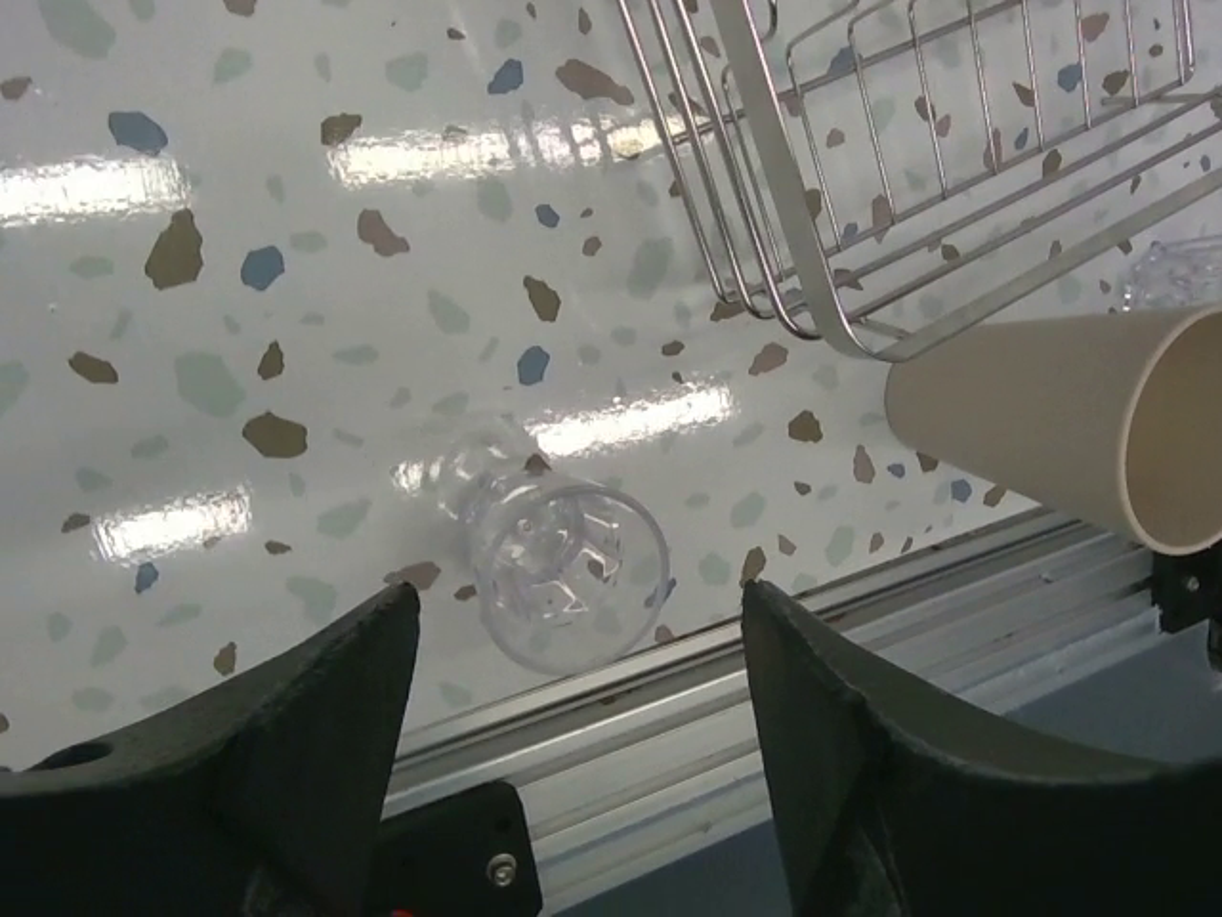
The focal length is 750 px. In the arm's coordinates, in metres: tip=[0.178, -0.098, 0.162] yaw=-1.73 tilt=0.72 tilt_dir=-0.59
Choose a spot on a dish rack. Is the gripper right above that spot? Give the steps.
Dish rack: pixel (1062, 100)
Where the gripper would land: (458, 453)
Gap right in the picture ≈ 0.300 m
Gap up in the picture ≈ 0.159 m
Picture right, in the arm's axes = (cos(yaw), sin(yaw)) = (cos(-1.73), sin(-1.73)) = (-0.159, -0.987)
Picture up, in the arm's axes = (-sin(yaw), cos(yaw)) = (0.987, -0.159)
Move = gap right · picture right + gap up · picture up = 0.300 · (-0.159, -0.987) + 0.159 · (0.987, -0.159) = (0.109, -0.321) m
Target = tip + move = (0.178, -0.098) + (0.109, -0.321) = (0.287, -0.419) m
Length of the move = √(0.109² + (-0.321)²) = 0.339 m
Lined up (within 0.02 m)? 0.339 ≥ 0.02, so no
